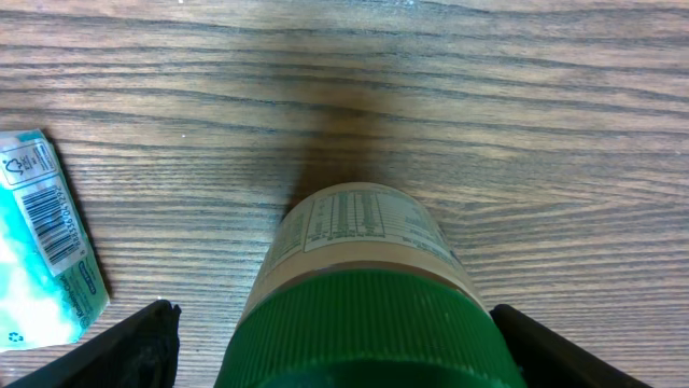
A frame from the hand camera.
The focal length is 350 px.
**Question:** Suppose two copies of the small teal pack at x=54, y=294 slid sideways at the same speed in opposite directions. Which way, right or left, is the one that exits the photo last going?
**Answer:** right

**Question:** Turning the image 90 degrees counterclockwise, in which half would the small teal pack at x=54, y=294 land, top or bottom?
**Answer:** bottom

**Question:** With fake shallow focus locked on the nearest part of the scene, which of the small teal pack at x=54, y=294 or the green ribbed lid at x=364, y=328 would look crisper?
**Answer:** the green ribbed lid

**Question:** Does `assert z(the small teal pack at x=54, y=294) >= z(the green ribbed lid at x=364, y=328)` pass, with z the distance along the camera's optical axis?
**Answer:** yes

